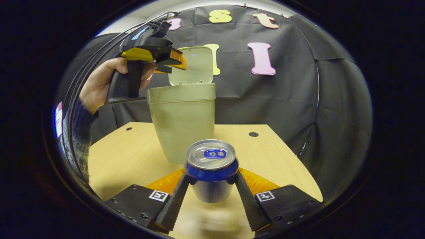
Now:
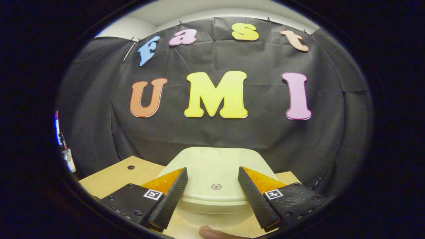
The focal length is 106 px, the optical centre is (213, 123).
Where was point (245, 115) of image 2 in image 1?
[218, 72]
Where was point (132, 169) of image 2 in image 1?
[130, 130]
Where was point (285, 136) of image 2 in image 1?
[253, 89]
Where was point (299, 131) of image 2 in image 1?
[267, 85]
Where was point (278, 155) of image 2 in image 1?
[251, 105]
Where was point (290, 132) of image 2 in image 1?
[258, 85]
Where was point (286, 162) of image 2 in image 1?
[260, 112]
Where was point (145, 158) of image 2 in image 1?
[141, 121]
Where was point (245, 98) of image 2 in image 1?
[218, 61]
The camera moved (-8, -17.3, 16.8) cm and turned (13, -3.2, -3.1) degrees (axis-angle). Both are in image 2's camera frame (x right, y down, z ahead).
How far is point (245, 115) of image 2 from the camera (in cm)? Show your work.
Match in image 1: (218, 72)
Lens distortion: too large to triangulate
Depth ≈ 52.3 cm
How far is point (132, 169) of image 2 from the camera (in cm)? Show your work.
Match in image 1: (130, 130)
Lens distortion: too large to triangulate
Depth ≈ 46.2 cm
